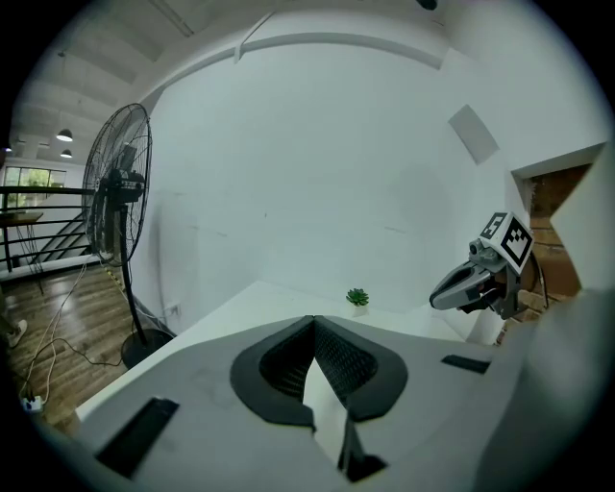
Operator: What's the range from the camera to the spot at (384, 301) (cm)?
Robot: Approx. 48.7 centimeters
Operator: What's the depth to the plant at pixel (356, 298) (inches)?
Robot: Approx. 16.7 inches
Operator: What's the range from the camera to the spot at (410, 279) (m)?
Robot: Approx. 0.467 meters
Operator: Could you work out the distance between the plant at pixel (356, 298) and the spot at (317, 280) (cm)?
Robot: Approx. 15.4 centimeters
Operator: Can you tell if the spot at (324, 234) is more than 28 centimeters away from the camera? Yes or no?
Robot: Yes
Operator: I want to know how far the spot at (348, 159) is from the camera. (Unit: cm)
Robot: Approx. 46.3 centimeters
